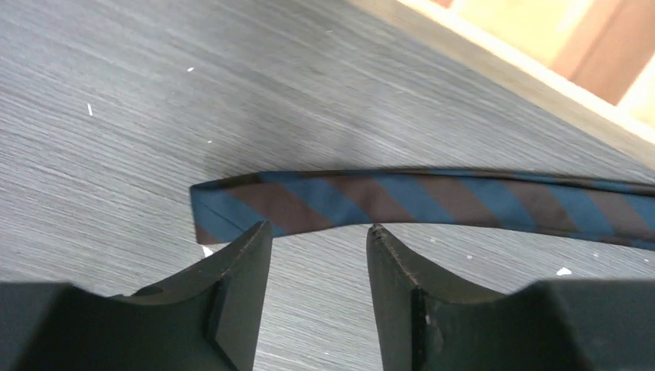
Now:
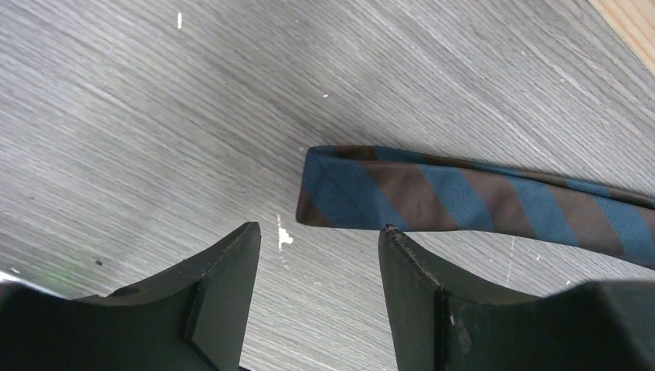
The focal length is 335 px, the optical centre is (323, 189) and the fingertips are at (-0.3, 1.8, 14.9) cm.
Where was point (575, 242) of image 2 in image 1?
[450, 220]
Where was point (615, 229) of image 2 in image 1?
[486, 205]
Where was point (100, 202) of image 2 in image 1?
[66, 248]
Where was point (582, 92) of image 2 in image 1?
[421, 98]
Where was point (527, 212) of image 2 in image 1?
[399, 202]
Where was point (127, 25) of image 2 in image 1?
[55, 120]
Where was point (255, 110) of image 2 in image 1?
[160, 162]
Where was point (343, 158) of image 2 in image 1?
[222, 188]
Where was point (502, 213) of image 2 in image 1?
[374, 207]
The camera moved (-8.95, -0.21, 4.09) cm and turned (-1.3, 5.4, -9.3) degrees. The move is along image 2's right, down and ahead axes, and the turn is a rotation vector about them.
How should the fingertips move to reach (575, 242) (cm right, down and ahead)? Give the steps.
Match in image 1: (450, 220)
Lens distortion: small
With the camera's turn undone = (450, 220) rotated by (1.3, -5.4, 9.3) degrees = (409, 229)
Shift in x = 409 - 575 = -166 px
Pixels from centre = 409 - 323 = 86 px
Depth = (focal length × move right - pixels from centre × move ahead) / shift = (335 × (-8.95) - 86 × 4.09) / (-166) = (-2998.25 - 351.74) / (-166) = -3349.99 / (-166) = 20.2 cm
Right of the camera ≈ 15.4 cm
Down from the camera ≈ 3.2 cm
From the fingertips = (right, down, depth) - fingertips = (15.4, 3.2, 20.2) - (-0.3, 1.8, 14.9) = (15.7, 1.4, 5.3) cm
Between the fingers? no
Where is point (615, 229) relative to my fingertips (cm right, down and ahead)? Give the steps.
Match in image 1: (486, 205)
Lens distortion: small
With the camera's turn undone = (486, 205) rotated by (1.3, -5.4, 9.3) degrees = (445, 220)
Shift in x = 445 - 615 = -170 px
Pixels from centre = 445 - 323 = 122 px
Depth = (focal length × move right - pixels from centre × move ahead) / shift = (335 × (-8.95) - 122 × 4.09) / (-170) = (-2998.25 - 498.98) / (-170) = -3497.23 / (-170) = 20.6 cm
Right of the camera ≈ 18.2 cm
Down from the camera ≈ 2.5 cm
From the fingertips = (right, down, depth) - fingertips = (18.2, 2.5, 20.6) - (-0.3, 1.8, 14.9) = (18.5, 0.7, 5.7) cm
Between the fingers? no
